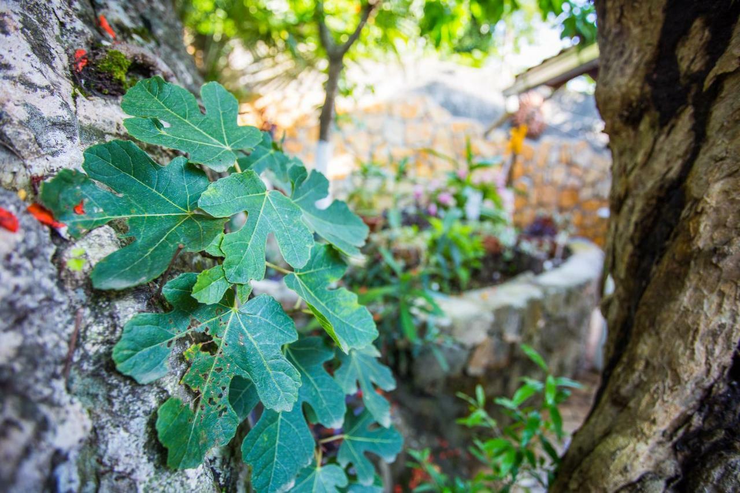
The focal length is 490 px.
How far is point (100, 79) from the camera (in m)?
0.663
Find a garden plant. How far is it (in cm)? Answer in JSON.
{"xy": [221, 296], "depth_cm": 55.8}
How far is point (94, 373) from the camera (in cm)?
53.4
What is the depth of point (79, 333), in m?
0.531
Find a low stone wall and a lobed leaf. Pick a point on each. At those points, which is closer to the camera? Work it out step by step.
Low stone wall: at (499, 341), depth ~ 187.2 cm
Lobed leaf: at (211, 366), depth ~ 57.0 cm
Comparison: 57.0 < 187.2
Closer: lobed leaf
